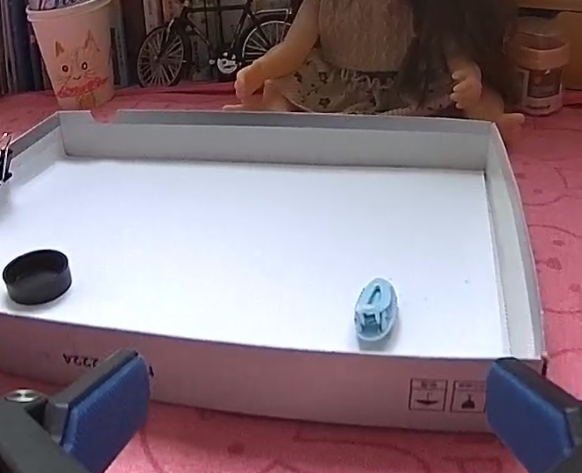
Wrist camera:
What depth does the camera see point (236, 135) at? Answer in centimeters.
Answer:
The camera is 42.1 centimeters from point (236, 135).
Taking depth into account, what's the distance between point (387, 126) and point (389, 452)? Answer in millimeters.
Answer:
Just about 237 millimeters.
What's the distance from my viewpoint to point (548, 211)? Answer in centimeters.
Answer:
Point (548, 211) sits about 35.3 centimeters away.
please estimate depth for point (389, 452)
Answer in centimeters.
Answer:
Its depth is about 21.3 centimeters.
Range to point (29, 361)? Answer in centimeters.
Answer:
Depth: 24.1 centimeters.
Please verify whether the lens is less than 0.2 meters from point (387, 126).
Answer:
No
